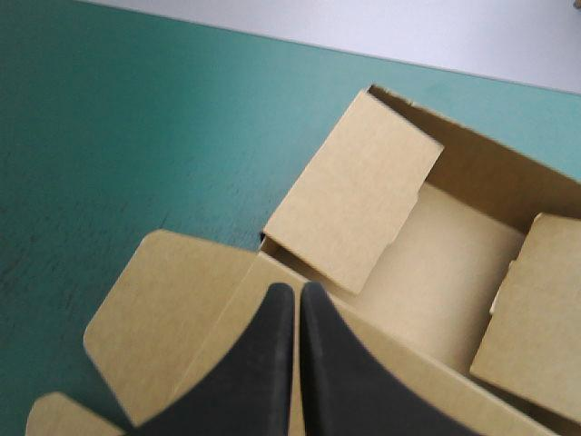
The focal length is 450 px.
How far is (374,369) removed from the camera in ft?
0.26

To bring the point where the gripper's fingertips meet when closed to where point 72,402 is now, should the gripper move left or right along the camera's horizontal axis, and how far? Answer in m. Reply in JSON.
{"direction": "left", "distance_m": 0.190}

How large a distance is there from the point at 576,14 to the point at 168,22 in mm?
581

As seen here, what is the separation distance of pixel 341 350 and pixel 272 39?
1.894ft

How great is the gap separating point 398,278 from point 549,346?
144 millimetres

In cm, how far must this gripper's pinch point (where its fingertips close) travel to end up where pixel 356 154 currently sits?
27.5

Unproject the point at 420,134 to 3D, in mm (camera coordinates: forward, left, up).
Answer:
(401, -117, 55)

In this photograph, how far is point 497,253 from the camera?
48.7 cm

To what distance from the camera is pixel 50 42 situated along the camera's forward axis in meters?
0.59

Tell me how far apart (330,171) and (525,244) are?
220mm

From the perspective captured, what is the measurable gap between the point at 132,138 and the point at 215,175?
4.38 inches

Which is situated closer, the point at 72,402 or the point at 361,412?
the point at 361,412

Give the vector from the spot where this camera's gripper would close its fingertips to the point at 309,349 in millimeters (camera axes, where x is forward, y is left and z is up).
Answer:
(-30, -3, 1)

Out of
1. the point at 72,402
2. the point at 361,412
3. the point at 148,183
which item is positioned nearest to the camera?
the point at 361,412

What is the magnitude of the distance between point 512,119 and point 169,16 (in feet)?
1.54

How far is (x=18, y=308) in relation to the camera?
44.0 cm

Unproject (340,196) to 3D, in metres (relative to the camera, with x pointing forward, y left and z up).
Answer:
(0.367, -0.042, 0.000)

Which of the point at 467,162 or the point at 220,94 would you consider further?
the point at 220,94

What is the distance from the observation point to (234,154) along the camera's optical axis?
1.729ft

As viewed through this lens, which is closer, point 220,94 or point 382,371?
point 382,371

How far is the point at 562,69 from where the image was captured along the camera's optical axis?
1.990ft

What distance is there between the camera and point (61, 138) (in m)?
0.53

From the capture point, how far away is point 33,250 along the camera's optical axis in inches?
18.37

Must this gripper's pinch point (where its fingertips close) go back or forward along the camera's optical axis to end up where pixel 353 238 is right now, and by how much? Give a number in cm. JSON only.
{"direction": "forward", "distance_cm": 23.2}

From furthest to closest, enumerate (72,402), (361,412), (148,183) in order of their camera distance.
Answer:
(148,183) > (72,402) > (361,412)

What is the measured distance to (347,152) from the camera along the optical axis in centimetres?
38.3

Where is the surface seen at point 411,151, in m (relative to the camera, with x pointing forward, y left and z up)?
(0.392, -0.106, 0.040)
